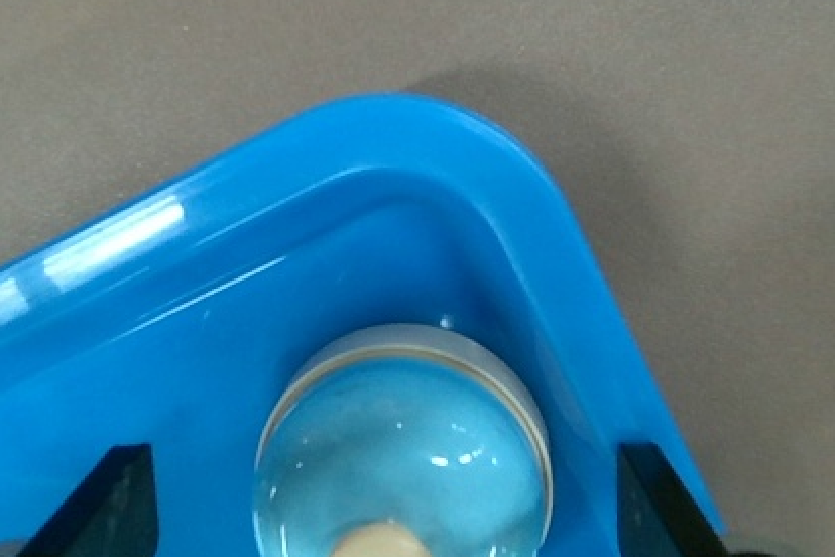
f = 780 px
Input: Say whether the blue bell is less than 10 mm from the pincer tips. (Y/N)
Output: N
